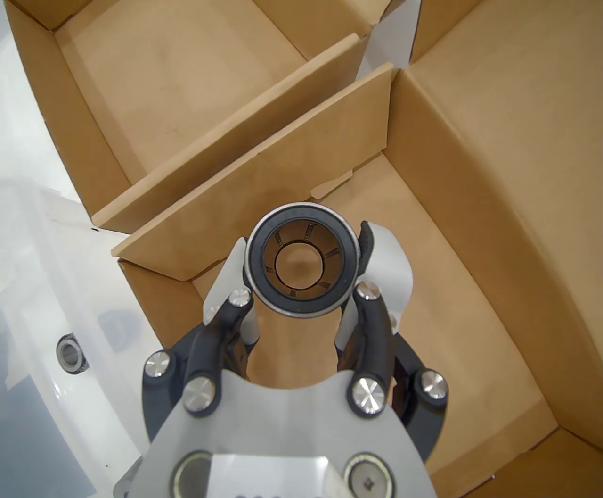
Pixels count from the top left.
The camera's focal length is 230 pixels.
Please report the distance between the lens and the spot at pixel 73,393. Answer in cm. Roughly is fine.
21 cm.
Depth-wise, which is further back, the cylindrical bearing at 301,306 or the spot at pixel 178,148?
The spot at pixel 178,148.
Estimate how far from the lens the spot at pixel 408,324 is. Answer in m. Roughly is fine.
0.17 m.
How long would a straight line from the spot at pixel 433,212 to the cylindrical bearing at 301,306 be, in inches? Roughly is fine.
5 in.
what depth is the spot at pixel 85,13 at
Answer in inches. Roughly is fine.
9 in.
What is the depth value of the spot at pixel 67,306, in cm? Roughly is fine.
11 cm.
